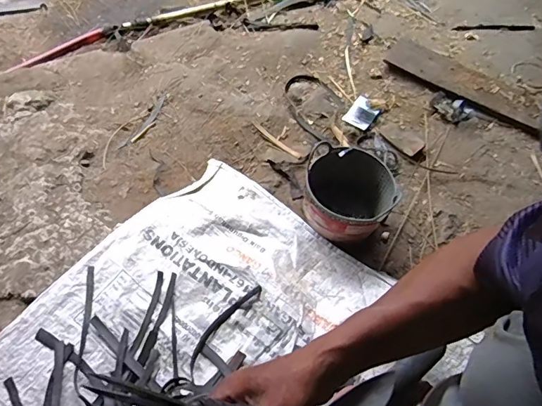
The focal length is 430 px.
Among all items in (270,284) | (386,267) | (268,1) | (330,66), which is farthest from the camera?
(268,1)

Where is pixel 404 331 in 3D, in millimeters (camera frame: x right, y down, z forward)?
(126, 122, 414)

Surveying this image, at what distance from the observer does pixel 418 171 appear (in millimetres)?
867

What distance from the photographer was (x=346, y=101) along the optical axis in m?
0.949

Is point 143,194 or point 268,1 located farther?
point 268,1

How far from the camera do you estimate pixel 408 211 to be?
32.53 inches

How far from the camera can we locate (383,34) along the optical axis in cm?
106.0

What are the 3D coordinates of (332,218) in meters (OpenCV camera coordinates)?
(0.101, 0.026, 0.713)

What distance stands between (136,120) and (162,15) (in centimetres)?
37.8

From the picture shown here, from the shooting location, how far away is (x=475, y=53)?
103.2 centimetres

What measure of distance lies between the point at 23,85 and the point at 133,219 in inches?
17.30

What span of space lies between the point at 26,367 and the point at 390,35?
101.0 cm

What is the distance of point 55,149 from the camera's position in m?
0.802

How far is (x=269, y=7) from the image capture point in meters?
1.147

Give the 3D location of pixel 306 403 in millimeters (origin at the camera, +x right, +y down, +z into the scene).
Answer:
(32, 178, 386)

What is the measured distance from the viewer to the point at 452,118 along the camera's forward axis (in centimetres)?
91.9

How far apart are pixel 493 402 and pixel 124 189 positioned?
0.682 m

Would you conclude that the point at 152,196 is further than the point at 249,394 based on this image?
Yes

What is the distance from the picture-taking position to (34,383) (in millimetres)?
607

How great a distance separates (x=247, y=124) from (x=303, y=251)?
0.303 meters

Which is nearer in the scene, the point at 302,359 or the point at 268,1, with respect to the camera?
the point at 302,359

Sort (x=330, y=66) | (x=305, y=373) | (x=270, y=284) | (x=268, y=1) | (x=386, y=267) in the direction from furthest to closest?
(x=268, y=1) → (x=330, y=66) → (x=386, y=267) → (x=270, y=284) → (x=305, y=373)

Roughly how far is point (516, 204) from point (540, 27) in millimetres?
551
